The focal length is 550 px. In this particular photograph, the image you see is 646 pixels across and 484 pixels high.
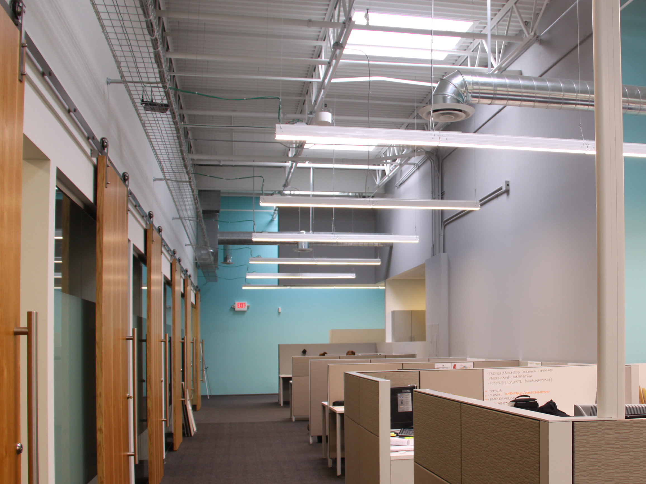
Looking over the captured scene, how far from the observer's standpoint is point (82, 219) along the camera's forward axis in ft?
11.1

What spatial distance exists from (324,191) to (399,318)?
348 cm

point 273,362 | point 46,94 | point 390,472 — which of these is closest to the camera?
point 46,94

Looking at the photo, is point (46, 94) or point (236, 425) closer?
point (46, 94)

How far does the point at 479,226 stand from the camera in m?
8.26

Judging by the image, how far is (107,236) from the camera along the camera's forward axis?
130 inches

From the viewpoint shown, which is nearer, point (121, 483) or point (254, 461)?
point (121, 483)

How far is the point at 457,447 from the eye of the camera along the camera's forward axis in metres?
2.19

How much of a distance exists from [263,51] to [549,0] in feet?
11.8

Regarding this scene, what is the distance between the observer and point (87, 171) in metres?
3.23

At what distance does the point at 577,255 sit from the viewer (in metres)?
5.72

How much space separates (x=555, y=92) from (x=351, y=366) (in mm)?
3649

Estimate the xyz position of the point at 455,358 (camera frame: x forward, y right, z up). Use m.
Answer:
(7.38, 1.79, -1.57)

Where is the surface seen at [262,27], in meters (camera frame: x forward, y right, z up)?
(6.71, -0.74, 2.61)

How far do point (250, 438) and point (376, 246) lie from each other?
7.27 meters

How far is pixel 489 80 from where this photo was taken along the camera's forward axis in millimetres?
5345

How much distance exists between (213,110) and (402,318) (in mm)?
6519

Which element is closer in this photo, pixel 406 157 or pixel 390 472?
pixel 390 472

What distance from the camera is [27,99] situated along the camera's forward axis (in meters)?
2.16

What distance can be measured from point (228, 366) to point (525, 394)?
431 inches

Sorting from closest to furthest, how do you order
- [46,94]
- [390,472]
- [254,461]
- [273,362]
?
[46,94] → [390,472] → [254,461] → [273,362]

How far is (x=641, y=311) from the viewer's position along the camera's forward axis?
17.3 feet

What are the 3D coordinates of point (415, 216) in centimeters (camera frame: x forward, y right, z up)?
(1129, 190, 53)
